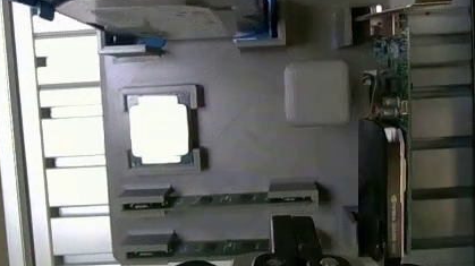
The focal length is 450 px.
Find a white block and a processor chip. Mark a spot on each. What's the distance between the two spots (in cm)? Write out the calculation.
White block: at (317, 93), depth ≈ 19.5 cm
Processor chip: at (164, 134), depth ≈ 32.6 cm
Gap across the image ≈ 9.7 cm
Depth gap = 32.6 - 19.5 = 13.1 cm
Distance = √(gap across the image² + depth gap²) = √(9.7² + 13.1²) = 16.3 cm
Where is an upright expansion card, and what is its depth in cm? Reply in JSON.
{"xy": [391, 138], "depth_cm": 26.1}
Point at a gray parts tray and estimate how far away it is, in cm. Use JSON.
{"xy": [236, 69], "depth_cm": 33.5}
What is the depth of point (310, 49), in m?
0.332
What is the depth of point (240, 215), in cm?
34.1
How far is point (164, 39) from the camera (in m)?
0.332
